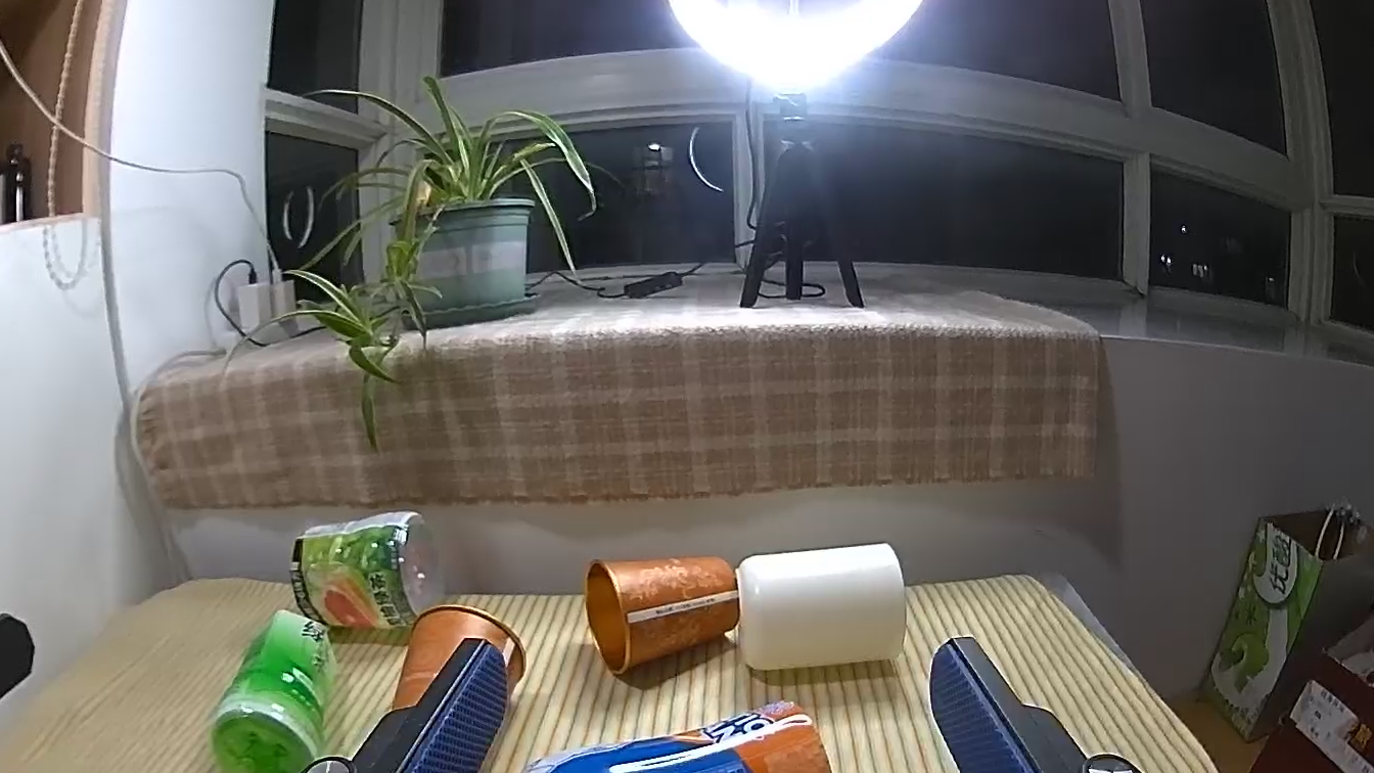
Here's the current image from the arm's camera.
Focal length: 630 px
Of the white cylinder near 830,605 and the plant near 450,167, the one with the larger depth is the plant.
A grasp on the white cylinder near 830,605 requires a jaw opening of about 95 mm.
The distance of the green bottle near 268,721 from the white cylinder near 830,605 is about 309 mm.
